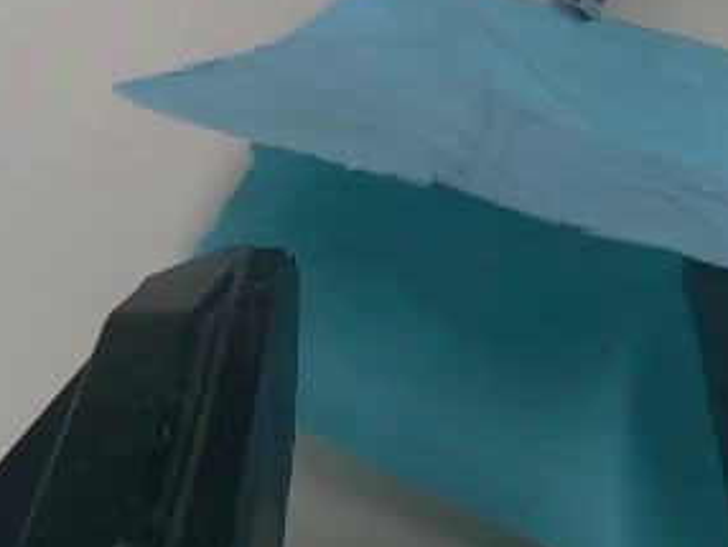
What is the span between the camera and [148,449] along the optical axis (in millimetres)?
65

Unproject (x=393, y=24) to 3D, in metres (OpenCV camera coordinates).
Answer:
(0.004, -0.032, 0.125)

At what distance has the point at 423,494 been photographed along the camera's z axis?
0.343 feet

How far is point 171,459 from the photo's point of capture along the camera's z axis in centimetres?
6.5

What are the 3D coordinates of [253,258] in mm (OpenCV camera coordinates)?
(-9, -1, 86)

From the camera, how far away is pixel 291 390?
0.09 m

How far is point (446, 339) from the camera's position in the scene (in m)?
0.10

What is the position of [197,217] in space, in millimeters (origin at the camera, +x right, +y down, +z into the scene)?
(-22, -8, 133)

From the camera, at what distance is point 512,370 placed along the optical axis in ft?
0.33

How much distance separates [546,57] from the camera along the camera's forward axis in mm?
118

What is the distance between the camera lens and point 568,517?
0.317ft

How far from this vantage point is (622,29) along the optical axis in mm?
129

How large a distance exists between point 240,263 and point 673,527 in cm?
4.7
